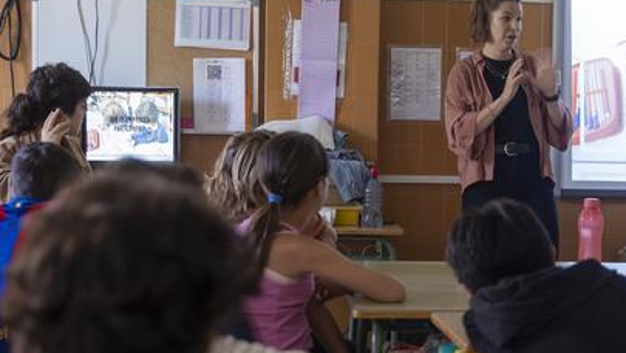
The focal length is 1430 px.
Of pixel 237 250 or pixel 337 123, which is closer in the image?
pixel 237 250

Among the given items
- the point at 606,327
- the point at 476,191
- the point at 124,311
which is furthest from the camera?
the point at 476,191

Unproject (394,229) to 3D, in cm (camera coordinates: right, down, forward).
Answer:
(33, 21, 574)

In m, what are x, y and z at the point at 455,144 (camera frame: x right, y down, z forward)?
(0.55, -0.12, 5.48)

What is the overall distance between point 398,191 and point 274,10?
96cm

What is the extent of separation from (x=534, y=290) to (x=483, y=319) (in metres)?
0.12

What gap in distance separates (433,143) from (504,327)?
3.65m

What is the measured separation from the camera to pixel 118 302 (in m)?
1.21

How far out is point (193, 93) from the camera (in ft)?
20.4

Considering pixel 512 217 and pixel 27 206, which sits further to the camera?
pixel 27 206

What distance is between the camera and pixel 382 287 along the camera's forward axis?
352cm

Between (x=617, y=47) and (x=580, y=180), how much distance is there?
61 cm

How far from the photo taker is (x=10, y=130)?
17.6 feet

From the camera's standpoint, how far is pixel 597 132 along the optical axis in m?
6.26

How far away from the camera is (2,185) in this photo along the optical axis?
4.99 meters

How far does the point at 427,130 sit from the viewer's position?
20.6ft

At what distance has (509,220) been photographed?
2739 millimetres

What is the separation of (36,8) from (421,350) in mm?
2818

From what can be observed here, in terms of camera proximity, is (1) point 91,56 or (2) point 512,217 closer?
(2) point 512,217

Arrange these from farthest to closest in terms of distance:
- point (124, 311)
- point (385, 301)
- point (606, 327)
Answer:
point (385, 301) → point (606, 327) → point (124, 311)

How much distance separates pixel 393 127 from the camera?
20.6 ft

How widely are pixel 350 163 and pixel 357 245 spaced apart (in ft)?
1.19

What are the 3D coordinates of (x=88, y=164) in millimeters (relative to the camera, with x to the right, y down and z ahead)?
(-856, -43, 5567)
